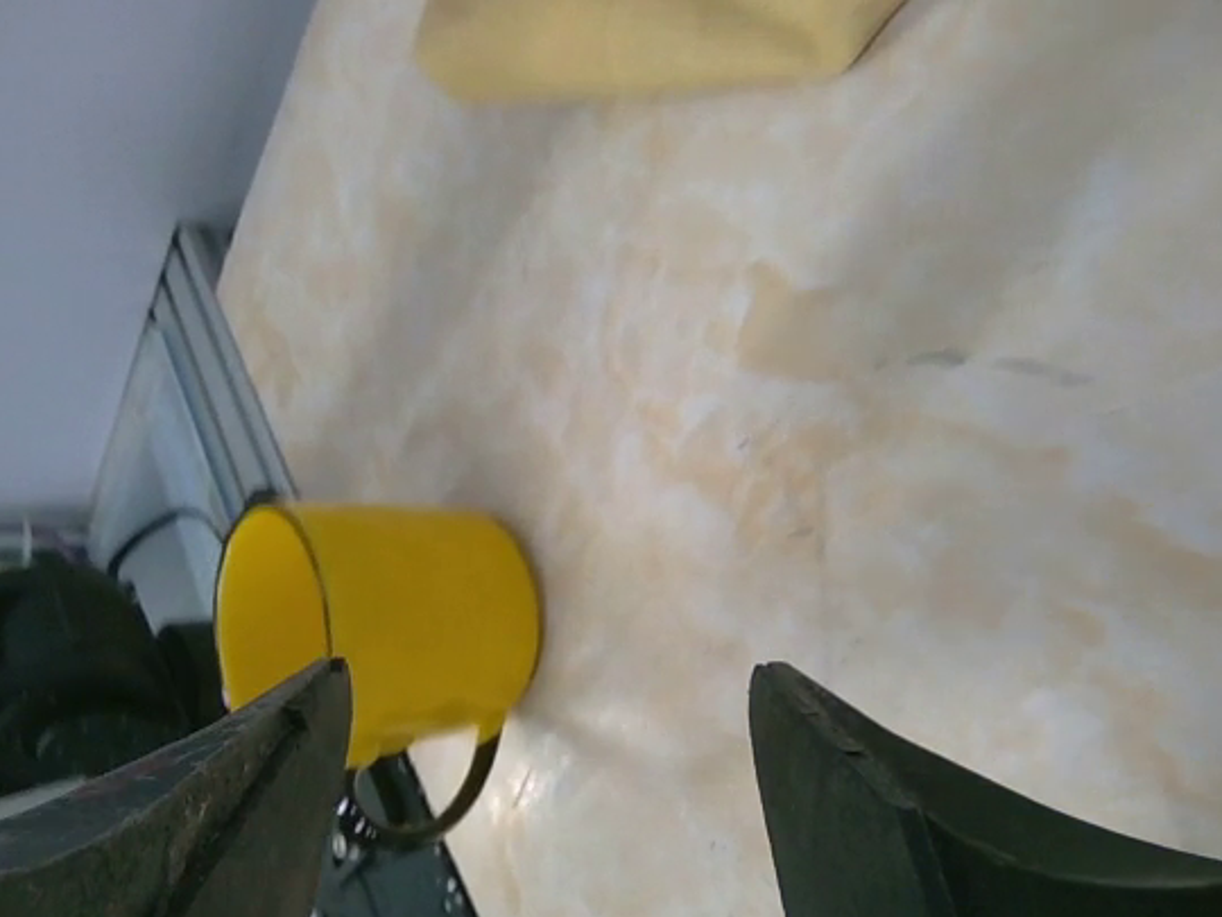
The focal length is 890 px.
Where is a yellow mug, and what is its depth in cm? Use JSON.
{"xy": [410, 594], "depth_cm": 27.5}
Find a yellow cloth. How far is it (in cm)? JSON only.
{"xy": [492, 50], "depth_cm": 27.1}
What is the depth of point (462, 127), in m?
0.341
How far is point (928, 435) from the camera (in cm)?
21.0
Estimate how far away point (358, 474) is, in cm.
40.7
